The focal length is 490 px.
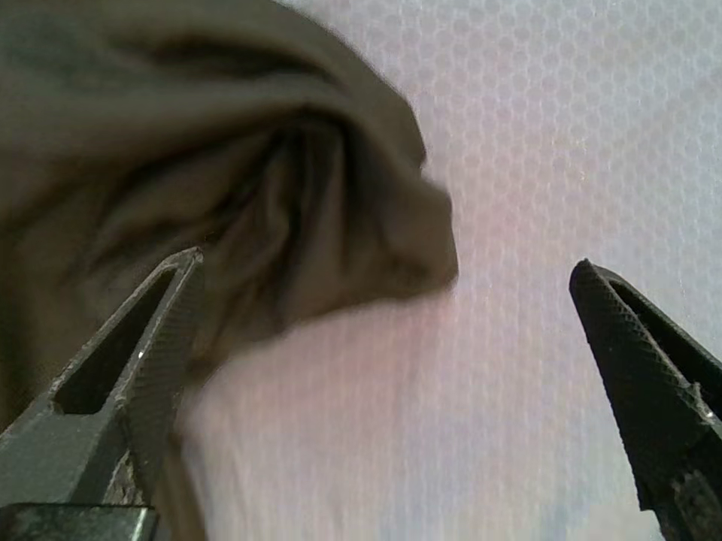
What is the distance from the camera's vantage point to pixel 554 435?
197 mm

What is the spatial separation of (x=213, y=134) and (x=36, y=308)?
0.08 meters

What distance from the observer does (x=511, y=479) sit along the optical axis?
198 mm

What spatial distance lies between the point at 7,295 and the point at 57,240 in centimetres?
2.3

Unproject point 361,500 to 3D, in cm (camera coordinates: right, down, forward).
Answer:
(0.0, 9.1, 19.0)

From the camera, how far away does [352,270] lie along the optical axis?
0.17 meters

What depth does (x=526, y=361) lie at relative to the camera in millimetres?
193

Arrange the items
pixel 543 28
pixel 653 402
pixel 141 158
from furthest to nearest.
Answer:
pixel 543 28 → pixel 141 158 → pixel 653 402

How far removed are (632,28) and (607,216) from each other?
7.0 centimetres

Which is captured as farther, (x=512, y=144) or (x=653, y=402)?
(x=512, y=144)

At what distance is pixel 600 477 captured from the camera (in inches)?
7.90

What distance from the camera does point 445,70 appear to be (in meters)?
0.17

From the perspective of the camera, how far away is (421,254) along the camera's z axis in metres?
0.17

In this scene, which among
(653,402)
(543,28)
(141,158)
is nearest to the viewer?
(653,402)

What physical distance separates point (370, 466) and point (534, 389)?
72 millimetres

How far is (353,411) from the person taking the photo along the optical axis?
0.19 meters

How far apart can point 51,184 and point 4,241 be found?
25 millimetres

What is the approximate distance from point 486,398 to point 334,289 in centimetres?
7.9

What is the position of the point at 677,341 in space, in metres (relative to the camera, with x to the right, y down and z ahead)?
(0.054, 0.012, 0.083)

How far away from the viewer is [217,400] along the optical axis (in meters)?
0.18

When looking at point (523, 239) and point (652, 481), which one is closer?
point (652, 481)

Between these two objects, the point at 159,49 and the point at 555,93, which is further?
the point at 555,93

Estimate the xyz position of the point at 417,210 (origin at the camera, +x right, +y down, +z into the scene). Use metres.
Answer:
(0.019, -0.021, 0.167)
